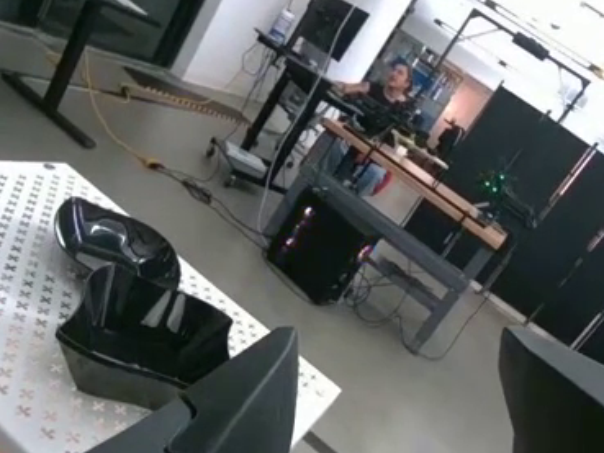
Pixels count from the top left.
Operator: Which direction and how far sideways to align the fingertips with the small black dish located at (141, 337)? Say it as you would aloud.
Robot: left: six inches
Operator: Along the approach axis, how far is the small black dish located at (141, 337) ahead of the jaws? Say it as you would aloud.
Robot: eight inches
